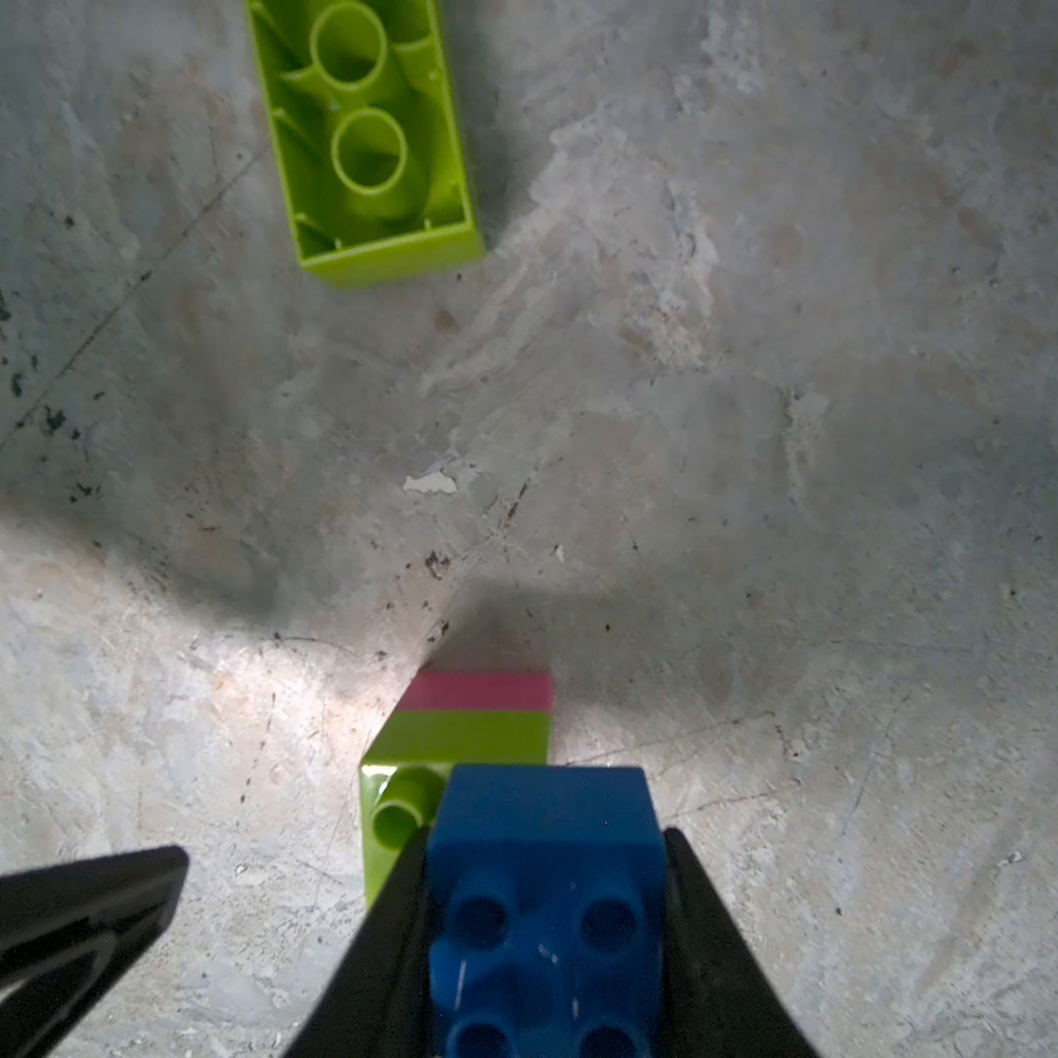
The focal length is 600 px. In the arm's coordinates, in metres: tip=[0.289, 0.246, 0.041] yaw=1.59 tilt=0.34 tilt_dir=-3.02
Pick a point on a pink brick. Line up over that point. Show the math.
Pink brick: pixel (484, 689)
Going straight down, the gripper lands at: (536, 862)
Error right in the image ≈ -0.012 m
Error up in the image ≈ 0.013 m
Image right, in the arm's axes = (cos(yaw), sin(yaw)) = (cos(1.59), sin(1.59)) = (-0.019, 1.000)
Image up, in the arm's axes = (-sin(yaw), cos(yaw)) = (-1.000, -0.019)
Move = error right × image right + error up × image up = -0.012 × (-0.019, 1.000) + 0.013 × (-1.000, -0.019) = (-0.013, -0.012) m
Goal = tip + move = (0.289, 0.246) + (-0.013, -0.012) = (0.276, 0.234) m
Length of the move = √((-0.013)² + (-0.012)²) = 0.018 m
Lined up before moving (within 0.02 m)? 0.018 < 0.02, so yes
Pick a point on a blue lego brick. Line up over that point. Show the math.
Blue lego brick: pixel (546, 879)
Going straight down, the gripper lands at: (536, 862)
Error right in the image ≈ 0.002 m
Error up in the image ≈ 0.010 m (measured parallel to the ground, though from here the point appears below the landing spot)
Image right, in the arm's axes = (cos(yaw), sin(yaw)) = (cos(1.59), sin(1.59)) = (-0.019, 1.000)
Image up, in the arm's axes = (-sin(yaw), cos(yaw)) = (-1.000, -0.019)
Move = error right × image right + error up × image up = 0.002 × (-0.019, 1.000) + 0.010 × (-1.000, -0.019) = (-0.010, 0.002) m
Goal = tip + move = (0.289, 0.246) + (-0.010, 0.002) = (0.279, 0.248) m
Length of the move = √((-0.010)² + 0.002²) = 0.010 m
Lined up before moving (within 0.02 m)? 0.010 < 0.02, so yes
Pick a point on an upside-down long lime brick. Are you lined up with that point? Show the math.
Upside-down long lime brick: pixel (374, 147)
Going straight down, the gripper lands at: (536, 862)
Error right in the image ≈ -0.031 m
Error up in the image ≈ 0.111 m
Image right, in the arm's axes = (cos(yaw), sin(yaw)) = (cos(1.59), sin(1.59)) = (-0.019, 1.000)
Image up, in the arm's axes = (-sin(yaw), cos(yaw)) = (-1.000, -0.019)
Move = error right × image right + error up × image up = -0.031 × (-0.019, 1.000) + 0.111 × (-1.000, -0.019) = (-0.110, -0.033) m
Goal = tip + move = (0.289, 0.246) + (-0.110, -0.033) = (0.179, 0.213) m
Length of the move = √((-0.110)² + (-0.033)²) = 0.115 m
Lined up (within 0.02 m)? 0.115 ≥ 0.02, so no
